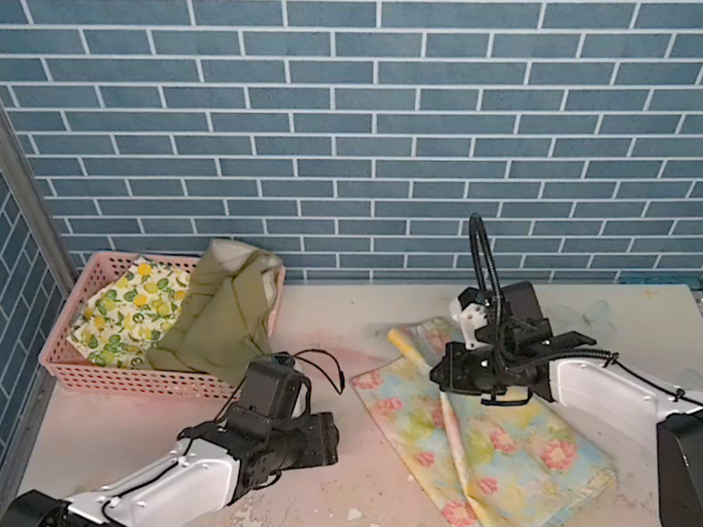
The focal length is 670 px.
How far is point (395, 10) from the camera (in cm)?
89.7
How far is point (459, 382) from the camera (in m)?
0.895
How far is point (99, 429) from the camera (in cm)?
105.1
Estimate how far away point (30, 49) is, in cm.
93.4
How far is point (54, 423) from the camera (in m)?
1.057
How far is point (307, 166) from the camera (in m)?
1.085
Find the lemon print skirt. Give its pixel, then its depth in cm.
(112, 314), 114.7 cm
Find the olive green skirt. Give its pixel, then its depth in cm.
(223, 324), 107.5 cm
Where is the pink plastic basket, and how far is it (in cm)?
(171, 324), 114.7 cm
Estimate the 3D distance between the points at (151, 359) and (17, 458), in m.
0.278
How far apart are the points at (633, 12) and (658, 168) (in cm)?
27.8
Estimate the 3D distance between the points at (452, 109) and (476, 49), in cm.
9.4
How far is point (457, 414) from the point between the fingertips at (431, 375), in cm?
7.0
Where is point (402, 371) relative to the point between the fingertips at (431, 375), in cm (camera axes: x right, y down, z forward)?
-3.8, -0.1, 10.8
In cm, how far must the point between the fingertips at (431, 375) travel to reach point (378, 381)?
12.8
